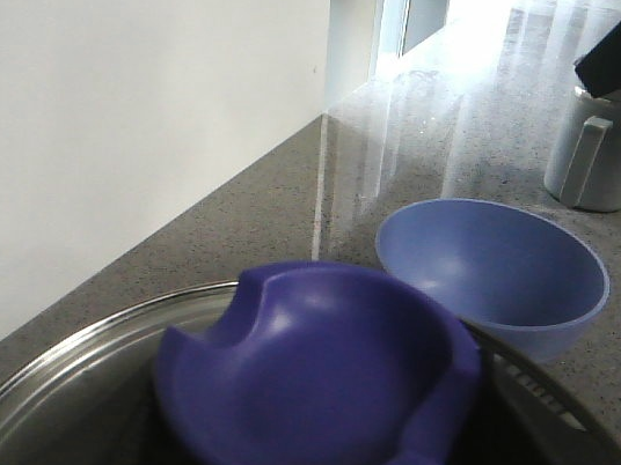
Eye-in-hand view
Depth to the dark blue lid knob at x=319, y=376, please. Measure in inches. Leave out the unit.
=> 4.2
Which is the closer of the two, the surface at x=465, y=316 or the surface at x=546, y=115?
=> surface at x=465, y=316
I need the depth offset of the surface at x=284, y=128 relative to the surface at x=362, y=326, please. Measure in inches. Leave out the unit.
=> 21.5
